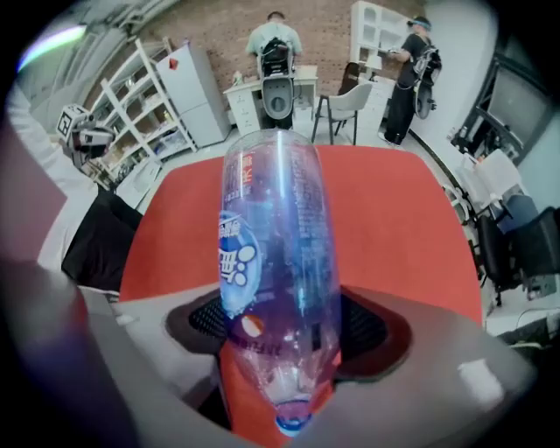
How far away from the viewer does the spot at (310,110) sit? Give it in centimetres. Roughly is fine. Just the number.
160
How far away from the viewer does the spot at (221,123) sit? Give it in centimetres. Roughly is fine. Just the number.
173
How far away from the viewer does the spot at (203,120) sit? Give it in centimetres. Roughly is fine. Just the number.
150
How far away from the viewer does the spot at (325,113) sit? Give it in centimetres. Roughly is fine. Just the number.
112
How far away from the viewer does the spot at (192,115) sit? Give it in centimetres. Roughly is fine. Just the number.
139
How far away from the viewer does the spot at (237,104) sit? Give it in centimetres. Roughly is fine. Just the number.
142
